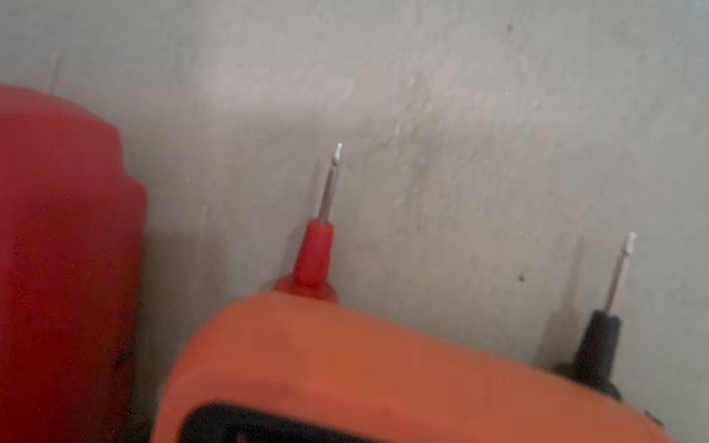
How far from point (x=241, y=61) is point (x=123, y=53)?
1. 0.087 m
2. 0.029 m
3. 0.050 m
2.

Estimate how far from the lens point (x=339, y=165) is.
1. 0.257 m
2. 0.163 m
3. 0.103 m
3.

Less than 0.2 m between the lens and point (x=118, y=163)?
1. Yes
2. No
1.

